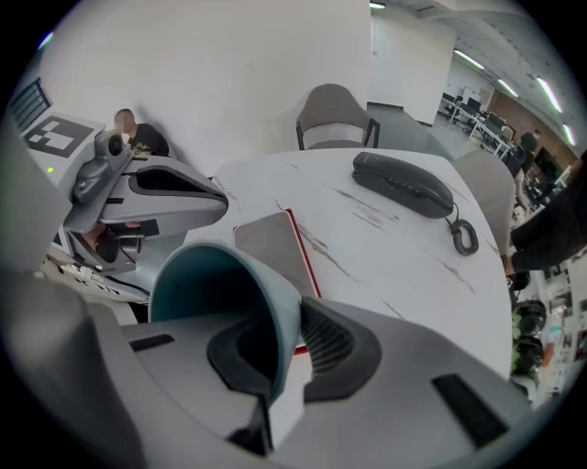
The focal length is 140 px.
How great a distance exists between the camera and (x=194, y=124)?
0.80 meters

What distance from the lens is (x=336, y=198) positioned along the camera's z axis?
0.25 meters

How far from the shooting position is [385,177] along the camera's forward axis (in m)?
0.20

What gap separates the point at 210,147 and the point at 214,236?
124.0cm

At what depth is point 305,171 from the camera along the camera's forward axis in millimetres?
295

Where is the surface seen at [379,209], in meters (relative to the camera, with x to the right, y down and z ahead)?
(0.145, -0.040, 0.224)

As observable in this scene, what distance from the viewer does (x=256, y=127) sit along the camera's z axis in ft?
2.97

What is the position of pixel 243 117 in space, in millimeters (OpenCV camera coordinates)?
(-404, -858, 824)

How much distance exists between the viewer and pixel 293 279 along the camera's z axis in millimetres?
176

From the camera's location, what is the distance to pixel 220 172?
1.159 ft

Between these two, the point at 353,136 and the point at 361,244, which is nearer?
the point at 361,244

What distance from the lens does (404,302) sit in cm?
15.0

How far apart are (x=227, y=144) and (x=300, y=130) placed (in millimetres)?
704

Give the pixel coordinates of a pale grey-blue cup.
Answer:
(221, 293)

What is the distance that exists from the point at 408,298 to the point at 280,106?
1186 mm

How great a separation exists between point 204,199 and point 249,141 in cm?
119.7

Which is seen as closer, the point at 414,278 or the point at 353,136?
the point at 414,278

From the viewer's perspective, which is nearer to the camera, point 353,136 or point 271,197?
point 271,197
